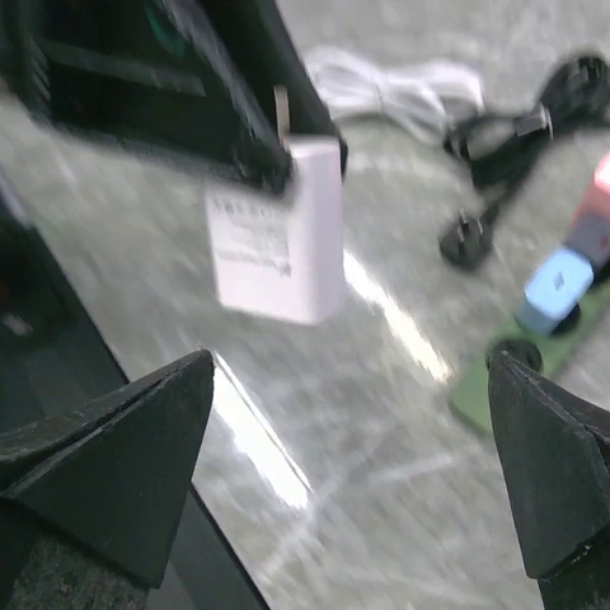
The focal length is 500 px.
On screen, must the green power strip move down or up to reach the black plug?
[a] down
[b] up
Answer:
b
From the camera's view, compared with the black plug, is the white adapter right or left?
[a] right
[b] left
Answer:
b
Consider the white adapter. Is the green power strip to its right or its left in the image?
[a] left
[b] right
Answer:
b
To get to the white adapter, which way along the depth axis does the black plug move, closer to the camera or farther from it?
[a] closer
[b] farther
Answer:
a
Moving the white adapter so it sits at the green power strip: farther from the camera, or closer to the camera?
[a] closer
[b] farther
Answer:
b
